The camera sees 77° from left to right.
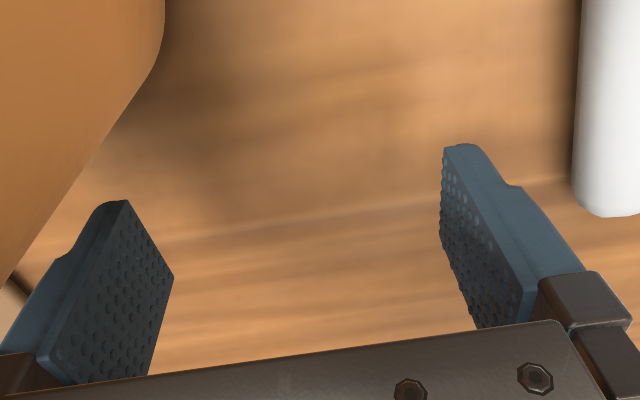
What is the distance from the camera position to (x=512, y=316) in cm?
8.4

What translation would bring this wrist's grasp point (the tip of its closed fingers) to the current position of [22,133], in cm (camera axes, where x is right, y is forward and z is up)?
(-3.2, -7.7, 1.5)

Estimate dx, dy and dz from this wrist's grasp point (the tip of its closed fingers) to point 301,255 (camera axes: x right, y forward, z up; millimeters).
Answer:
(-1, 66, -21)

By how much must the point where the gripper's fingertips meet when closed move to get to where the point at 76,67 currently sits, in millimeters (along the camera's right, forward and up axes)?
(-33, -63, 28)

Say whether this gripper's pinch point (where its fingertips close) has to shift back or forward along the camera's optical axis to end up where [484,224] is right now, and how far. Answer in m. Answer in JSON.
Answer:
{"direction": "back", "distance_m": 0.039}

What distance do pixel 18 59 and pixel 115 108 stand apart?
0.040 metres

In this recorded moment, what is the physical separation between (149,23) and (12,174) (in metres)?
0.067

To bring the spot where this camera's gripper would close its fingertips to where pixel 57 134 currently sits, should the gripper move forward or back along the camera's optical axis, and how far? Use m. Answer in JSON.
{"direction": "back", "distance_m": 0.067}

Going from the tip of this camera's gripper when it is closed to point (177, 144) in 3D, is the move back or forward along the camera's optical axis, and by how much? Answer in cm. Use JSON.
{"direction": "forward", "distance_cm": 2.3}

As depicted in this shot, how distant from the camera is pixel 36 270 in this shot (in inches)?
7.60

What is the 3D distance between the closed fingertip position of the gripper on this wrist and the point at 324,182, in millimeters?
42

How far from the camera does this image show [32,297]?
0.310 feet

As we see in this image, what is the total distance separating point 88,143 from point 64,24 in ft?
0.076

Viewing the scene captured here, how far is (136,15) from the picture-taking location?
0.094m

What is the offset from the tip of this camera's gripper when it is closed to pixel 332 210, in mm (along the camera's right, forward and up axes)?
(14, 49, 1)

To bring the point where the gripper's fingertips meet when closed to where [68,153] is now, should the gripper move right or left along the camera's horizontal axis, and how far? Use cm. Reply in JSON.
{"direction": "left", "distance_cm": 3.5}

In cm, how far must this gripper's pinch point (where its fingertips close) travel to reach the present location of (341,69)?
5.4

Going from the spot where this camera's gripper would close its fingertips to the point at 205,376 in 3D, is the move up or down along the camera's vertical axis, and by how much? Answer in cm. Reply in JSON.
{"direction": "down", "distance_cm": 2.3}

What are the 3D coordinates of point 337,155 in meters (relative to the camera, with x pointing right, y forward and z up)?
(0.007, 0.162, 0.018)

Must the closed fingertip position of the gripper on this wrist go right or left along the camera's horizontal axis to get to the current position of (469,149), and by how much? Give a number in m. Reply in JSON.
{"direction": "right", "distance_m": 0.050}
